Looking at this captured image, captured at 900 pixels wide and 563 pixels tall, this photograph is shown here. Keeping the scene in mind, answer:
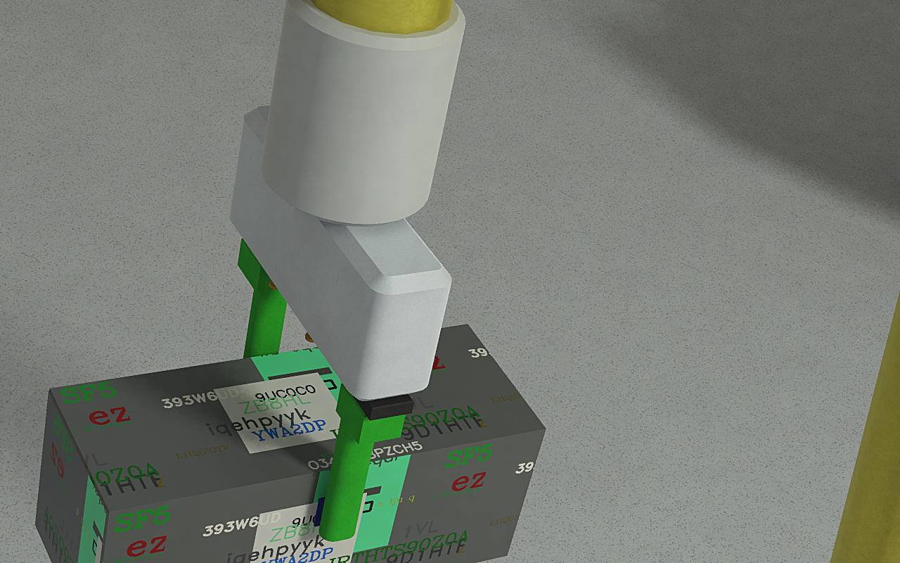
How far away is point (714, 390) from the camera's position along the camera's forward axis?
4.540ft

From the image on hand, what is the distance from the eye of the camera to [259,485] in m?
0.688

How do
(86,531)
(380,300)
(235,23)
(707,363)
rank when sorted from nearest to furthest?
(380,300) < (86,531) < (707,363) < (235,23)

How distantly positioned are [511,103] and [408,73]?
43.12 inches

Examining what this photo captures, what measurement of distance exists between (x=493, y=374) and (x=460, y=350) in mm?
19

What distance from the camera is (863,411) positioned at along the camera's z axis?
139.5cm

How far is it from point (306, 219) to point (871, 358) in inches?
34.72

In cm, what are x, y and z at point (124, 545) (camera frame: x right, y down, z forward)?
(-11.8, 9.6, 67.4)

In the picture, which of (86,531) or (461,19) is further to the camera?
(86,531)

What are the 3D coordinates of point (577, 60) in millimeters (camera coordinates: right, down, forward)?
(124, -214, 1797)

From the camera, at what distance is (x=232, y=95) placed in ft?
5.340

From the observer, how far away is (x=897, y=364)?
75.1cm

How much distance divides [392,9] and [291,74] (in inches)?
1.76

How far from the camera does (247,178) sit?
70.7cm

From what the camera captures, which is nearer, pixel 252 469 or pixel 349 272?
pixel 349 272

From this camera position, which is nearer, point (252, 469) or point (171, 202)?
point (252, 469)

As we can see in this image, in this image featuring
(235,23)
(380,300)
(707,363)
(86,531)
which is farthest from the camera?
(235,23)

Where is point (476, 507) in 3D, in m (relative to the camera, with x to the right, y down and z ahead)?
(0.011, 0.092, 0.757)

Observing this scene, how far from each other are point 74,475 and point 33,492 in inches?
19.67

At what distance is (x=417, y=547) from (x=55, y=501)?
0.146 metres

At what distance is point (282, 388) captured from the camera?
0.734 meters

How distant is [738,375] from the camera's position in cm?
140.6

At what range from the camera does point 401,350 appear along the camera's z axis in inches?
25.33
